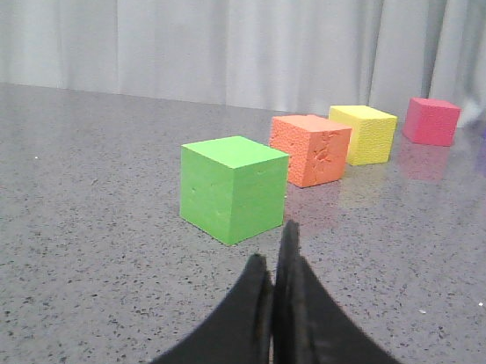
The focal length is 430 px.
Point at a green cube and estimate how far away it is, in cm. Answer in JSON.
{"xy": [233, 181], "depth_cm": 29.9}
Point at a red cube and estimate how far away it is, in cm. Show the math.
Location: (431, 124)
Endpoints: (407, 115), (455, 128)
Apparent size = sqrt((455 - 407)**2 + (128 - 115)**2) = 50 px
True size ~ 7.5 cm
Distance = focal length * true size / apparent size = 430 * 7.5 / 50 = 64.5 cm
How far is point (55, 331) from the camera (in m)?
0.221
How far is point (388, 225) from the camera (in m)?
0.381
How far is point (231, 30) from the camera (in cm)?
72.6
